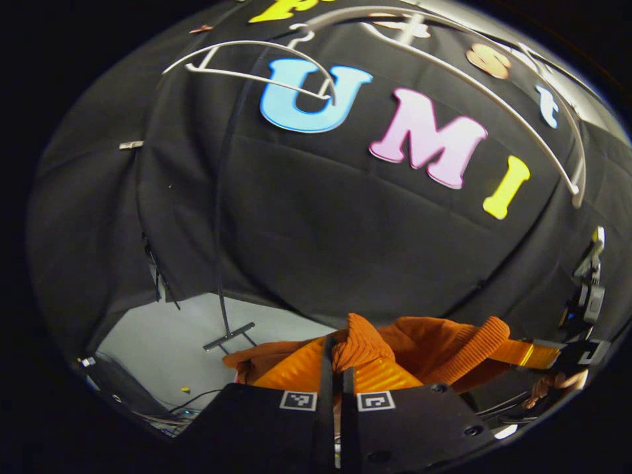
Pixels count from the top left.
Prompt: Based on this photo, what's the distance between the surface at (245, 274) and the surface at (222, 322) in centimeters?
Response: 26.4

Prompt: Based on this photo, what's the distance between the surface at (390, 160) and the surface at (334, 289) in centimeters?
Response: 56.3

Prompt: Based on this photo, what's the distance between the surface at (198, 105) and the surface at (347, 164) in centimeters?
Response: 55.9

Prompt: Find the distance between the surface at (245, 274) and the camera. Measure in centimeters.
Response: 81.9

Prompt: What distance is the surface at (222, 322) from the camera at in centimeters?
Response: 76.1

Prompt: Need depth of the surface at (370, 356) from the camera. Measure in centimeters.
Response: 9.2

